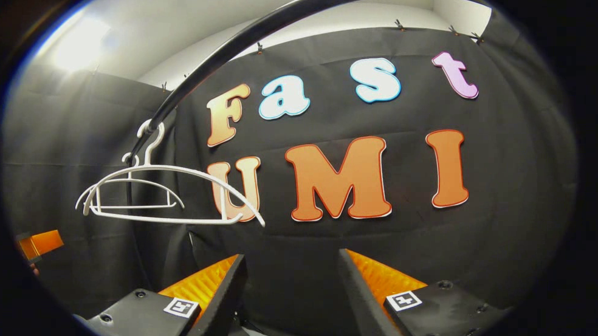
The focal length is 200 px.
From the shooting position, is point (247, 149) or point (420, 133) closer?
point (420, 133)

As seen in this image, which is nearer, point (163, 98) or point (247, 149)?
point (247, 149)

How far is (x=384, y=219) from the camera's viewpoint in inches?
23.30

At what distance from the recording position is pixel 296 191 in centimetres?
74.6

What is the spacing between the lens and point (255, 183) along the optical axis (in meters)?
0.834

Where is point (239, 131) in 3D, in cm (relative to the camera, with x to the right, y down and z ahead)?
(-29.0, -20.6, 91.6)

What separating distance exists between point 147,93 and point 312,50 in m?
1.164

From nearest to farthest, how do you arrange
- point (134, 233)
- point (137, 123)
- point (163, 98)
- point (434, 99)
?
point (434, 99) < point (134, 233) < point (137, 123) < point (163, 98)

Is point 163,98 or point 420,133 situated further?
point 163,98

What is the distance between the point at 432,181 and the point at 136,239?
1.365 m

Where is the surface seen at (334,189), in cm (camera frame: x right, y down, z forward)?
(12.7, 8.5, 68.1)

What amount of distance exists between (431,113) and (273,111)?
671 millimetres

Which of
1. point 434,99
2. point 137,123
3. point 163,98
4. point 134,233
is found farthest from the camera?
point 163,98

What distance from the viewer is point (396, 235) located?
563mm

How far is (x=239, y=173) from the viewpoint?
2.875 feet

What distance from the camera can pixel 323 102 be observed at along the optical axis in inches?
30.01

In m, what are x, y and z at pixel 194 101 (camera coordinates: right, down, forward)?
(-0.695, -0.516, 1.114)

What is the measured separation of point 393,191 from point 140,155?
1.119 m

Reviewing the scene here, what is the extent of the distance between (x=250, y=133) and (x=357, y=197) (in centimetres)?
58.0

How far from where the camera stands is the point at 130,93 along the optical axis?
859mm

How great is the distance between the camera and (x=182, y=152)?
1065 millimetres

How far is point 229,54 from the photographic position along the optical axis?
13.7cm

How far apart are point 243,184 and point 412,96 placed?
0.832 m
